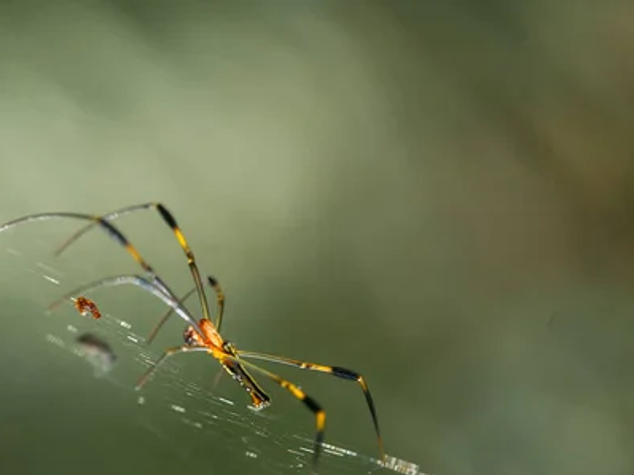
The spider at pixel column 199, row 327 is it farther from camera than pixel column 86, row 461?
No

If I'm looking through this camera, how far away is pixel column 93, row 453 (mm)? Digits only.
245

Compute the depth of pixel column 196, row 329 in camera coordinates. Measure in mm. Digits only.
196

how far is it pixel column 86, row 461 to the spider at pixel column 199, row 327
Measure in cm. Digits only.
6.0

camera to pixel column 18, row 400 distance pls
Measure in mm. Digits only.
248

